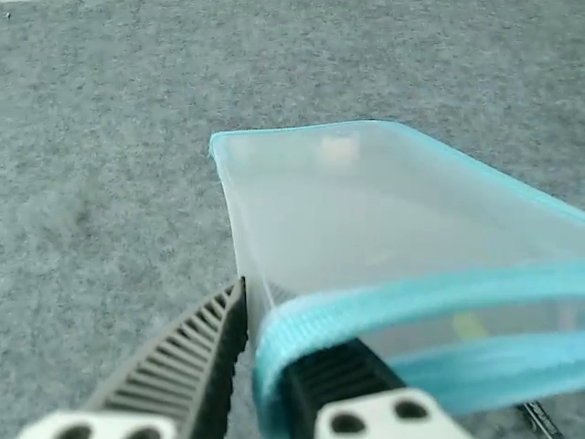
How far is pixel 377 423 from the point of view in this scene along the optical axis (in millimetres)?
71

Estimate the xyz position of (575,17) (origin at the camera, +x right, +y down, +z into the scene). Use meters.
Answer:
(0.252, -0.179, 0.362)

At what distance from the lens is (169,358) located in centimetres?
9.2

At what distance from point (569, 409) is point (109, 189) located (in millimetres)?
287

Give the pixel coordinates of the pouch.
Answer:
[366, 210]

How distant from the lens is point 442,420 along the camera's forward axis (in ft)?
0.233

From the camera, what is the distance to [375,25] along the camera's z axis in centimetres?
36.0

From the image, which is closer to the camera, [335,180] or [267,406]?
[267,406]

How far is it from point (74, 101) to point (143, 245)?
144mm

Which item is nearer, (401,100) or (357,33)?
(401,100)

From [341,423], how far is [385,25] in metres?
0.360

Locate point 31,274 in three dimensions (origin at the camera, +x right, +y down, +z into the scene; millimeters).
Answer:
(-150, 31, 240)

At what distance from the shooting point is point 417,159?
0.266 meters

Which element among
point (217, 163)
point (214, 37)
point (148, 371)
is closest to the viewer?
point (148, 371)

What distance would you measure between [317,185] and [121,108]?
0.565 ft

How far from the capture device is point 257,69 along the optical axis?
0.331 m

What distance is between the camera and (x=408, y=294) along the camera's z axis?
0.097 m

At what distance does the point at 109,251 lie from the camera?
0.247 metres
